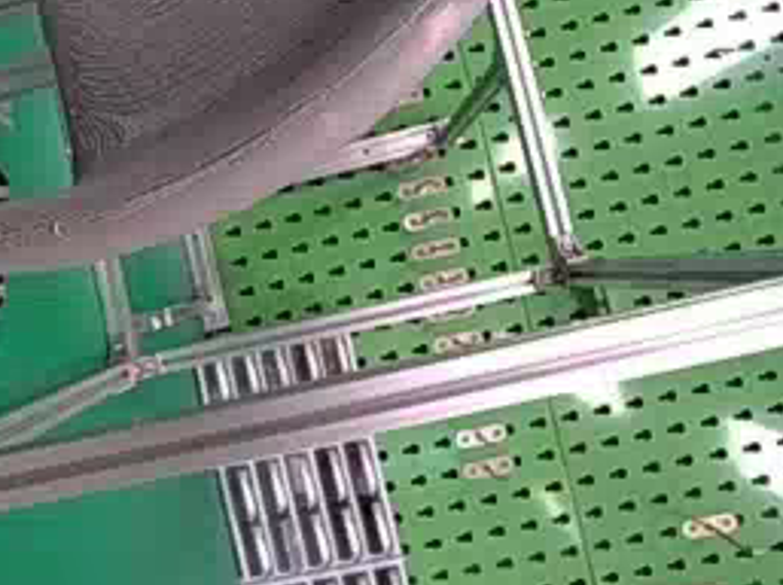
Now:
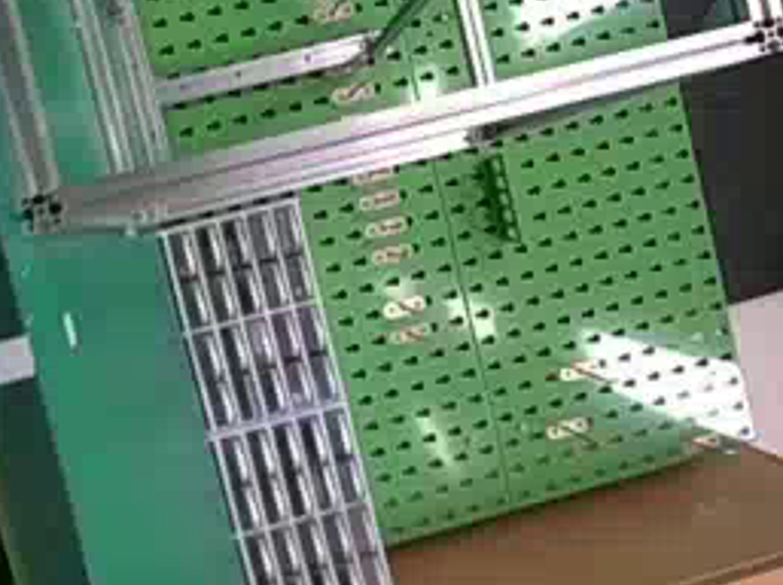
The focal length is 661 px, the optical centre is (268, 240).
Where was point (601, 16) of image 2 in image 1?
[727, 91]
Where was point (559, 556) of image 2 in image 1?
out of view
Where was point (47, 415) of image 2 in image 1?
out of view
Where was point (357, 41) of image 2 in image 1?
[424, 130]
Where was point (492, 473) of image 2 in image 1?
out of view
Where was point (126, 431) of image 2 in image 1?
out of view
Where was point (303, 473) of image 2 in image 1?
out of view
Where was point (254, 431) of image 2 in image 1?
out of view
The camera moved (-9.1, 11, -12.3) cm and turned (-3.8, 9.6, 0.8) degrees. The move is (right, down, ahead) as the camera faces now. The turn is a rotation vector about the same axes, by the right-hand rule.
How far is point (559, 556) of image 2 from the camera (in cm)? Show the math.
In image 1: out of view, so can't triangulate
Depth by eye ~ 109.8 cm
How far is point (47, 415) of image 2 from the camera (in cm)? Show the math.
In image 1: out of view, so can't triangulate
Depth by eye ~ 30.9 cm
